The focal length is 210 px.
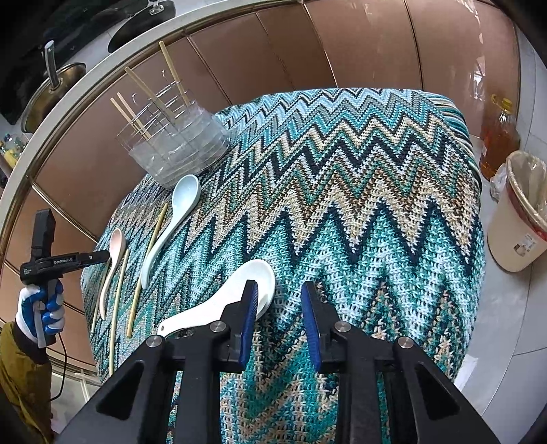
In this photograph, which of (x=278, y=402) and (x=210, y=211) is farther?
(x=210, y=211)

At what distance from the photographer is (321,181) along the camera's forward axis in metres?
0.18

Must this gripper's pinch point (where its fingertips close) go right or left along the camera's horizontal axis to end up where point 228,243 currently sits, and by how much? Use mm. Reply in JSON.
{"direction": "left", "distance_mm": 45}

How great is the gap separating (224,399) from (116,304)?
0.20 metres

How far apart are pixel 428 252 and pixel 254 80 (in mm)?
723

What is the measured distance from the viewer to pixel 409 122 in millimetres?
179

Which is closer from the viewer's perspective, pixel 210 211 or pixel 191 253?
pixel 191 253

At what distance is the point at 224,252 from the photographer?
17.8cm

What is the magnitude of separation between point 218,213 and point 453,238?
0.686ft

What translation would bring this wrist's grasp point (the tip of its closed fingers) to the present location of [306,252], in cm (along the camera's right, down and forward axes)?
(1.8, -2.3, 1.5)

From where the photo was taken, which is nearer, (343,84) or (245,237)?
(245,237)

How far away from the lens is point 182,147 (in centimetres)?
24.6

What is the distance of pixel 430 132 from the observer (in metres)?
0.16

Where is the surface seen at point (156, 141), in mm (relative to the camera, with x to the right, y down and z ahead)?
(-165, -124, 233)

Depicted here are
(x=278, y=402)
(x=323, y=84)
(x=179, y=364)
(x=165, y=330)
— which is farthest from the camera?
(x=323, y=84)

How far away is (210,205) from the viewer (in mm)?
231

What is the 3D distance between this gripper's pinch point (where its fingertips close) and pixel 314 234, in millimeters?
48

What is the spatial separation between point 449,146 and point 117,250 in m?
0.45

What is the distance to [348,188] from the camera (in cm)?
16.0

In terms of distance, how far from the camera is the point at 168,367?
57 mm

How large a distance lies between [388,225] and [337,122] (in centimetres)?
16.3

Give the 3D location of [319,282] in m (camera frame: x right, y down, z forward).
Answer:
(0.026, 0.031, 0.128)

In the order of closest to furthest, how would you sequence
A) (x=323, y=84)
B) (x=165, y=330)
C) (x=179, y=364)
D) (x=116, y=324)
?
(x=179, y=364), (x=165, y=330), (x=116, y=324), (x=323, y=84)

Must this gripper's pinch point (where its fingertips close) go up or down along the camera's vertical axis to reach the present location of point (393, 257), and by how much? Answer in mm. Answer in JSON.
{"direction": "up", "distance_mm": 21}

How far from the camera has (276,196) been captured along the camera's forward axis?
0.626 ft

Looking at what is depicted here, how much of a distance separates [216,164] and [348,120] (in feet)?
0.63

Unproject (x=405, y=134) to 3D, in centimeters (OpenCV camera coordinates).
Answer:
(13.0, -10.0, 16.9)
